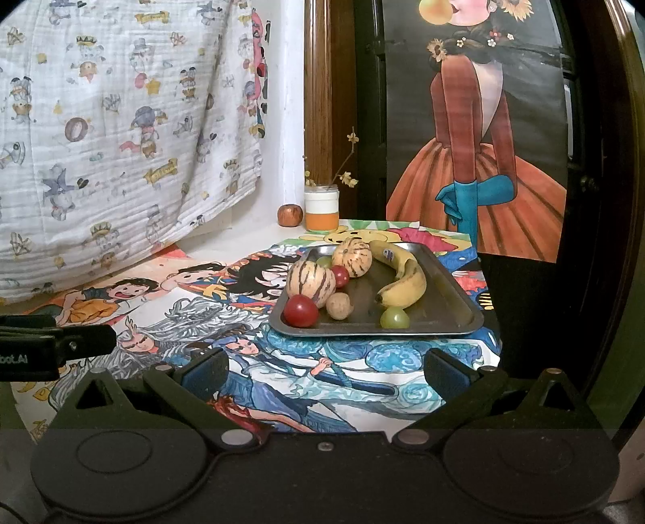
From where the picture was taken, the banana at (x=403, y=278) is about 31.8 cm away.
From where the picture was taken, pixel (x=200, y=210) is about 52.3 cm away.
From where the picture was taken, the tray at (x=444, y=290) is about 34.0 cm away.
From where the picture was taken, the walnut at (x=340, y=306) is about 28.8 cm away.
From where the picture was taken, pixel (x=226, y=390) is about 19.0 cm away.
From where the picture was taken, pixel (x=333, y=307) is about 28.8 cm away.
